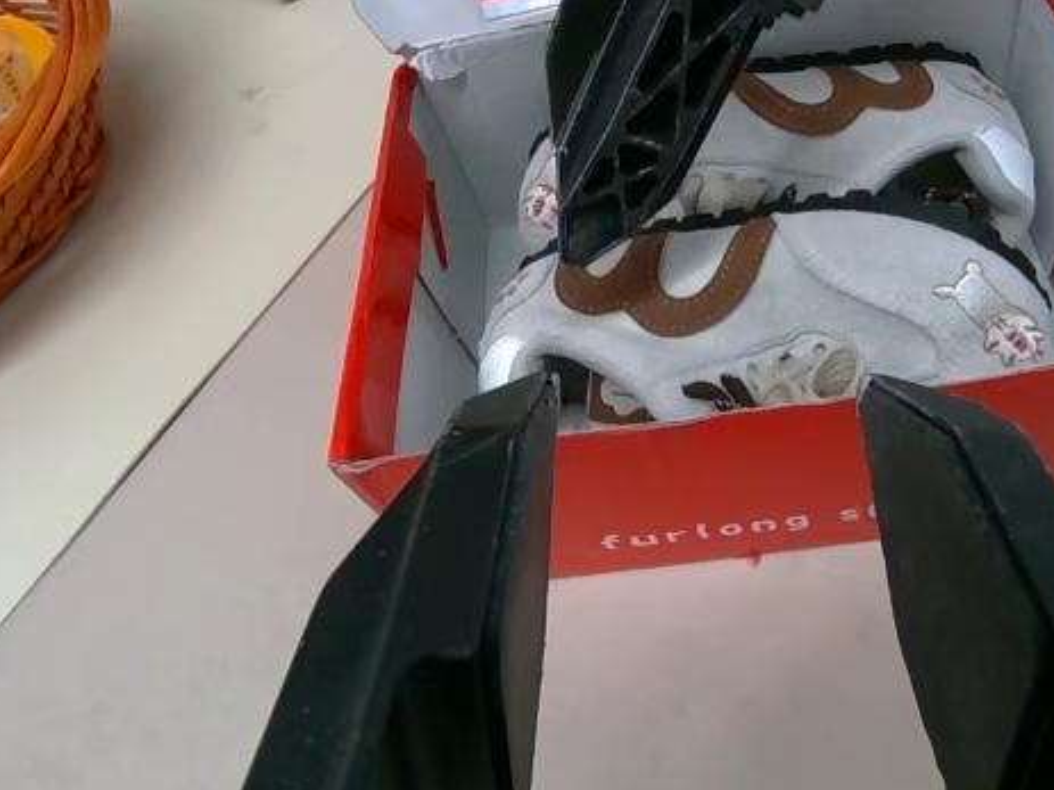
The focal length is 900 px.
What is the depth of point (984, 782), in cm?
7.1
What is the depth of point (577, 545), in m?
0.232
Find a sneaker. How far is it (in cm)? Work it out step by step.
Position in the image: (781, 303)
Edges: (480, 349), (1032, 268)
Span in the image = √((1032 − 480)² + (349 − 268)²) = 558 px
True span ≈ 14.2 cm
Depth = focal length × true span ÷ span in the image = 900 × 14.2 ÷ 558 = 22.9 cm
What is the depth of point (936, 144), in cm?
24.5
